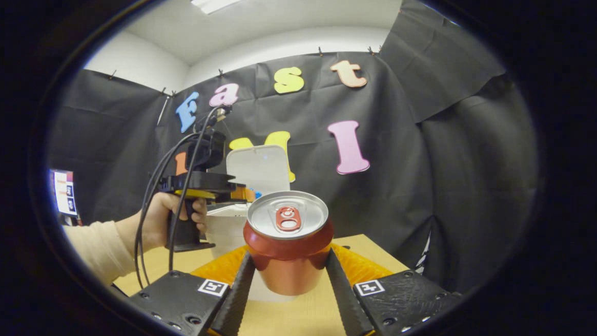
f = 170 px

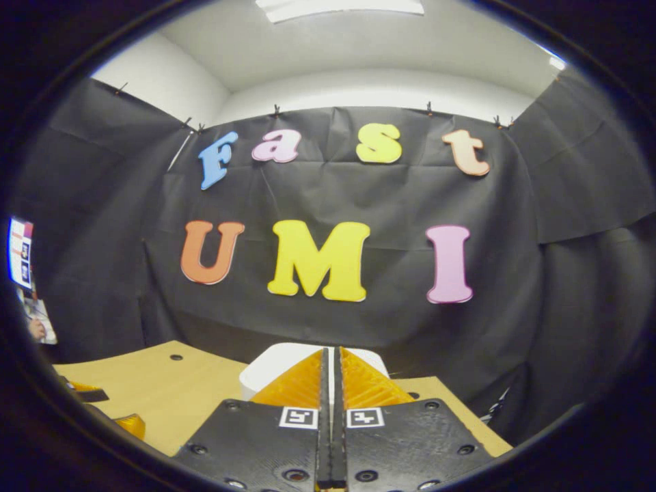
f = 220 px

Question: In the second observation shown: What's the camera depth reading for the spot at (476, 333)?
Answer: 58.2 centimeters

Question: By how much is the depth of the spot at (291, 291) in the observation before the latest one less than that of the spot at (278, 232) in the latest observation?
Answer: 67.6 centimeters

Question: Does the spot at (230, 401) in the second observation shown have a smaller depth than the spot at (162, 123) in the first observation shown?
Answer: yes

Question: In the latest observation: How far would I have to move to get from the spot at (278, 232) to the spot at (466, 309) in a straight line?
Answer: 73.7 centimeters

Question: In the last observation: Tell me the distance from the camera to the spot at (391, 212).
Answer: 73.2 centimeters

